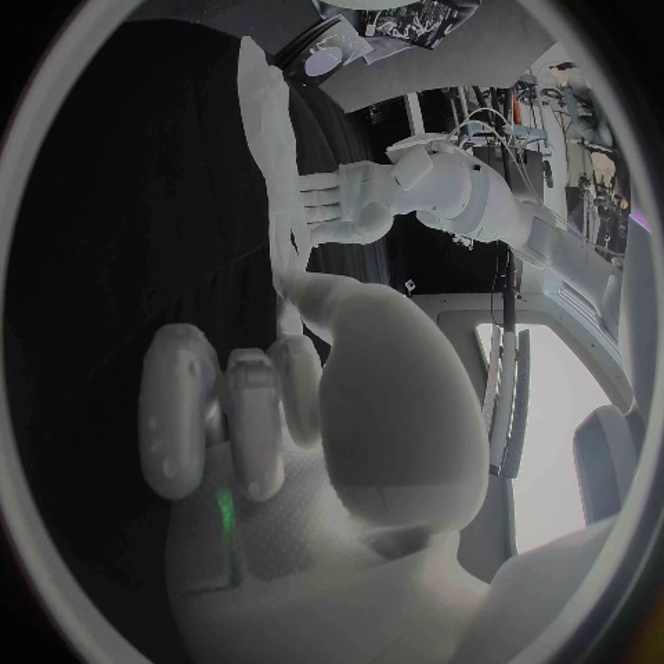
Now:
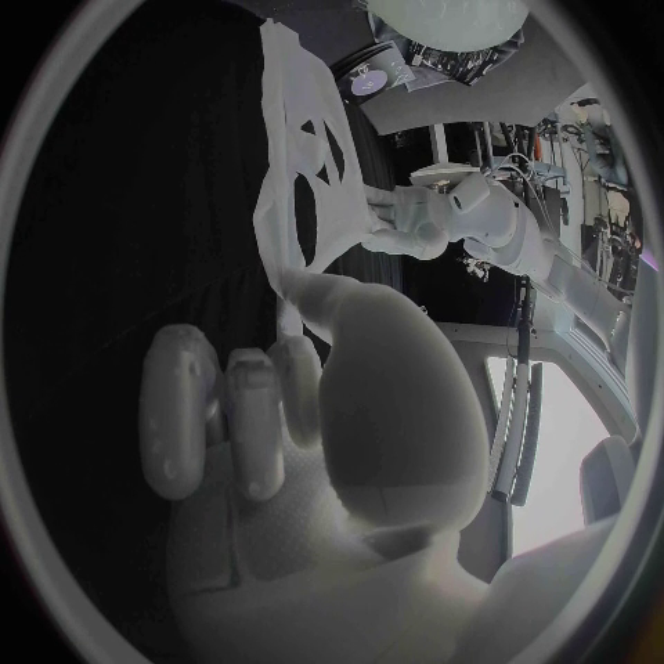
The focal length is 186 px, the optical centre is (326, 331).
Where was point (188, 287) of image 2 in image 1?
[162, 300]
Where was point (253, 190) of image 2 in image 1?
[219, 190]
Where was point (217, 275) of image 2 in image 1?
[189, 283]
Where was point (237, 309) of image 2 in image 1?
[212, 312]
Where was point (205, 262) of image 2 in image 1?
[176, 272]
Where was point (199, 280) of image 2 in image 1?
[172, 291]
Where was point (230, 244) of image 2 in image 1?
[199, 249]
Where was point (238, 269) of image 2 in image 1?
[210, 272]
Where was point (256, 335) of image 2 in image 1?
[235, 335]
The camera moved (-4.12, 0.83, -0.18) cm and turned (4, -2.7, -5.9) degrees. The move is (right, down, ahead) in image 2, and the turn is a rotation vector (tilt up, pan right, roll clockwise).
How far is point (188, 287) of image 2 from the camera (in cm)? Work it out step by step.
Match in image 1: (162, 300)
Lens distortion: too large to triangulate
Estimated depth ≈ 34.1 cm
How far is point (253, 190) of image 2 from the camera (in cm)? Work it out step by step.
Match in image 1: (219, 190)
Lens distortion: too large to triangulate
Estimated depth ≈ 45.9 cm
